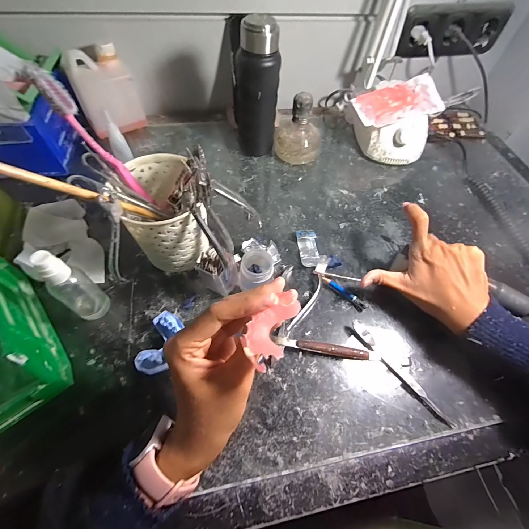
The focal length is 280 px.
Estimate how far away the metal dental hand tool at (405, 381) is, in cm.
30.8
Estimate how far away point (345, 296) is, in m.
0.351
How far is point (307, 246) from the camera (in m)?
0.381
